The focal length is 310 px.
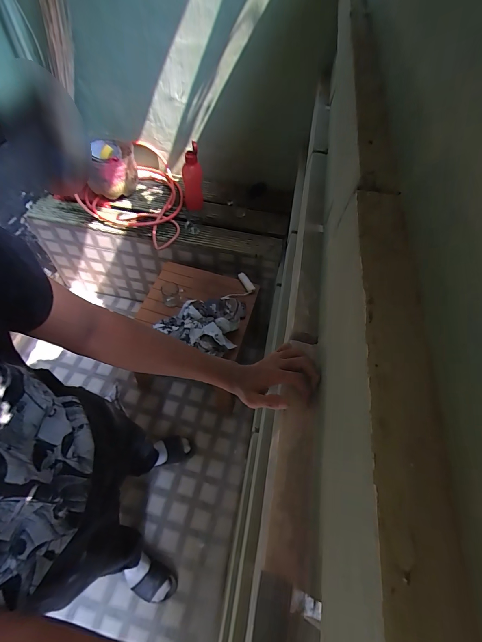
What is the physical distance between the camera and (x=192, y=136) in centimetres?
132.7

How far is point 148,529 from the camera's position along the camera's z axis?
1259mm

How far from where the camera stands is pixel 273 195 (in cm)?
156.7

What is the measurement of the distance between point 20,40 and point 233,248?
1.08m

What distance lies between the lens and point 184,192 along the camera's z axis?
4.747ft

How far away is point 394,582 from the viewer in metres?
0.13

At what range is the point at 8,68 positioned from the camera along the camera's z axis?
119.8cm

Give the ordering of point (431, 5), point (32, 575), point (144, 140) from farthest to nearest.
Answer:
point (144, 140) → point (431, 5) → point (32, 575)

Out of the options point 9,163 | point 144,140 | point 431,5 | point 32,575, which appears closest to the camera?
point 32,575

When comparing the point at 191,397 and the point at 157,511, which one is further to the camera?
the point at 191,397

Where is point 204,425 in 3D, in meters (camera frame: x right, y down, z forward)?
(-0.172, 0.493, 1.467)

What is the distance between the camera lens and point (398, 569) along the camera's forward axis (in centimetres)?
13.0

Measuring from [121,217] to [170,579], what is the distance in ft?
4.83

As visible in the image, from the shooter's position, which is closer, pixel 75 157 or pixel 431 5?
pixel 431 5

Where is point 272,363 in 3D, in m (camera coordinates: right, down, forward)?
(0.049, 0.067, 0.485)

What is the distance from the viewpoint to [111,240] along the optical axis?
1404 mm

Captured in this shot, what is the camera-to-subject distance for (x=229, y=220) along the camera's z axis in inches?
58.13

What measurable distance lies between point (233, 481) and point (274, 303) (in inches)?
31.31

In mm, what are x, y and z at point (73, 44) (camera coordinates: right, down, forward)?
(-633, -1045, 1175)

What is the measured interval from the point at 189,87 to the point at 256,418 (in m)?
1.26

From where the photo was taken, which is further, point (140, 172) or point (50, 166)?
point (140, 172)

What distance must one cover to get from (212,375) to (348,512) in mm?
260

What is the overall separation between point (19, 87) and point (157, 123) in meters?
0.52
